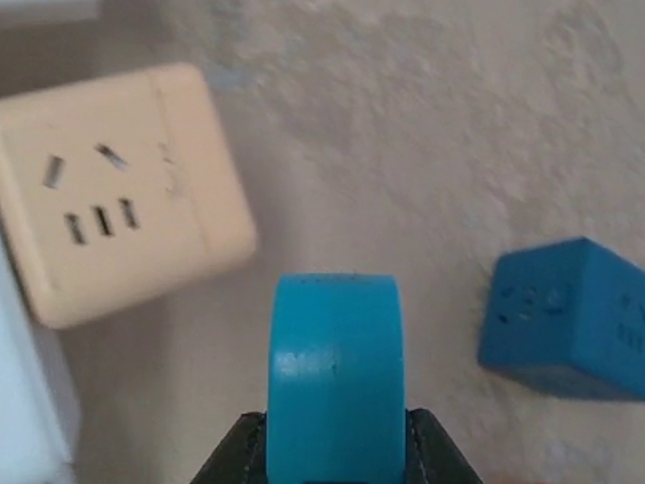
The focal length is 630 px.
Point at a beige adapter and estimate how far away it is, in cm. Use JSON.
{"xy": [110, 171], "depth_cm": 15.5}
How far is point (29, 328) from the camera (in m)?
0.145
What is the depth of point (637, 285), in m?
0.285
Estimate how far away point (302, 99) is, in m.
0.286
